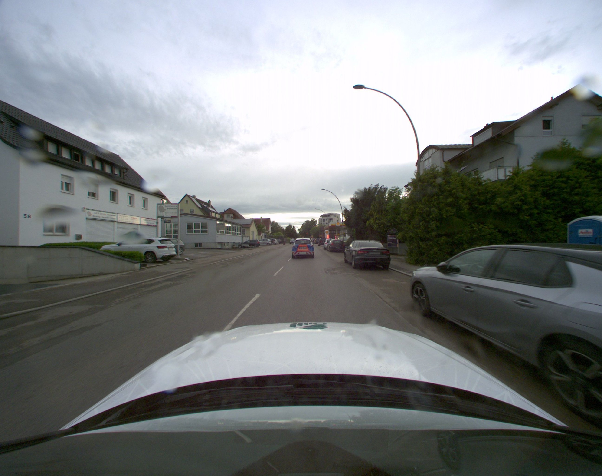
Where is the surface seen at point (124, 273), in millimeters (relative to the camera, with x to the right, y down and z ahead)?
(-8578, 1735, 10716)

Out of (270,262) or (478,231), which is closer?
(478,231)

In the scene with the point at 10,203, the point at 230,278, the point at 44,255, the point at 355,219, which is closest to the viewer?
the point at 230,278

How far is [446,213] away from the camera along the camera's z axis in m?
10.6

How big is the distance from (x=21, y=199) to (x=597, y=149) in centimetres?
2576

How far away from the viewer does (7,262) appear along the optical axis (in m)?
11.4

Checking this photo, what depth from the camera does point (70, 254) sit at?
11.5 meters

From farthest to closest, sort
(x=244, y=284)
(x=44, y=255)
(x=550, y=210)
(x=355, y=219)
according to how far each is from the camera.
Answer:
(x=355, y=219), (x=44, y=255), (x=550, y=210), (x=244, y=284)

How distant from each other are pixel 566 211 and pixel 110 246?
80.1 ft

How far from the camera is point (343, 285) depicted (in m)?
7.10

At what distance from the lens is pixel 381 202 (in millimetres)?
21887

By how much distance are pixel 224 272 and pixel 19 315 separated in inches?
249

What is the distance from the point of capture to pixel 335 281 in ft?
25.9

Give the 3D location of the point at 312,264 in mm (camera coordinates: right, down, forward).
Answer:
(377, 1531, 12456)

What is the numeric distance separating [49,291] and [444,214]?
50.2 feet

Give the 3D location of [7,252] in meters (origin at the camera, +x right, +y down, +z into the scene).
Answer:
(-15.16, 0.80, 11.46)

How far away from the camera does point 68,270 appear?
1144 centimetres

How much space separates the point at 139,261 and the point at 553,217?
20770 mm

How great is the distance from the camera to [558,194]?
10.7 meters

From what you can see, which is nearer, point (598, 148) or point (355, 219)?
point (598, 148)

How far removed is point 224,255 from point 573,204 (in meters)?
23.1

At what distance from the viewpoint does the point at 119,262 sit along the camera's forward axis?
1142 cm

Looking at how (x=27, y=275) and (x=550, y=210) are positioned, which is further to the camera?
(x=27, y=275)
